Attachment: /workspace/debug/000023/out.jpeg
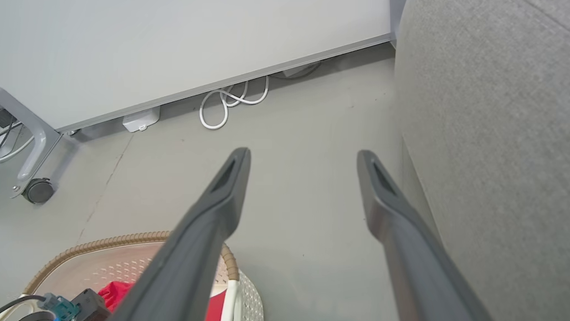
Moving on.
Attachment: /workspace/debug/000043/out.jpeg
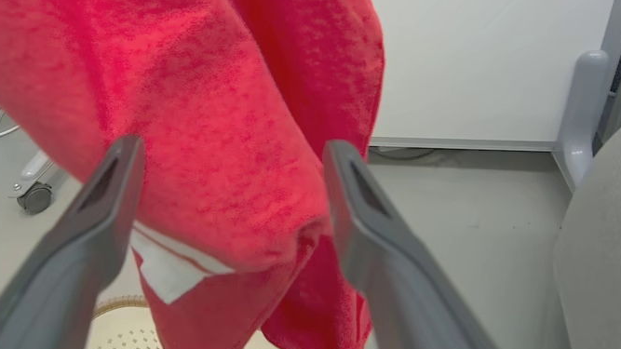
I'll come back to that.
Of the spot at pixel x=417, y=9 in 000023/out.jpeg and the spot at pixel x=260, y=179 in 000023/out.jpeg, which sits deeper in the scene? I'd go with the spot at pixel x=260, y=179 in 000023/out.jpeg.
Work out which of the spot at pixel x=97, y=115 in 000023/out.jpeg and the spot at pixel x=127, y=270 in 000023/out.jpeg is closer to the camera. The spot at pixel x=127, y=270 in 000023/out.jpeg is nearer.
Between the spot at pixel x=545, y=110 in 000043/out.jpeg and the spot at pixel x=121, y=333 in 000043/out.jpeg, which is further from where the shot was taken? The spot at pixel x=545, y=110 in 000043/out.jpeg.
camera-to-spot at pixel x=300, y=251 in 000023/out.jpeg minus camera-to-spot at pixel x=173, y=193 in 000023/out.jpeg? I'd say -161 mm.
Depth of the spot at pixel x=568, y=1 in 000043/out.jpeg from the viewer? Approximately 648 mm.
